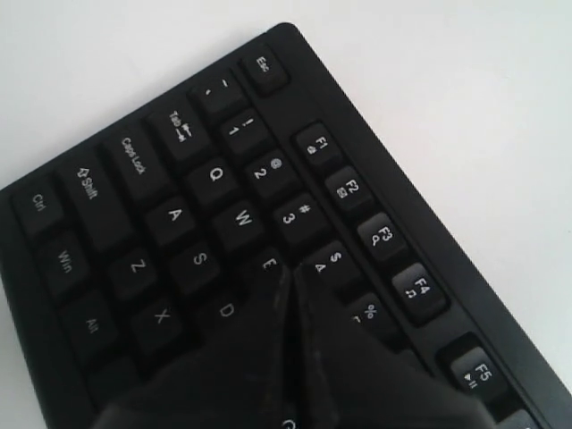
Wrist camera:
Q: Not the pixel distance, the real one: how far is point x=404, y=382 from point x=129, y=305 (centimeters)? Just the number.
A: 10.5
Q: I'd like the distance from the camera to point x=424, y=159. [centimeters] Just the number.
A: 16.7
Q: Depth comparison between point x=483, y=392 and point x=36, y=282: which is farther?
A: point x=36, y=282
Q: Length of the straight line joining point x=36, y=282 and point x=333, y=82 (centimeters)? Just the number.
A: 12.6
Q: Does point x=151, y=233 appear deeper in the image than point x=404, y=382? Write 1 for yes and 0 for no.
A: 1
Q: Compute the depth of point x=129, y=305 in camera coordinates. [centimeters] Just the number.
A: 14.3
Q: distance camera point x=333, y=82
[centimeters] Just the number.
A: 16.2
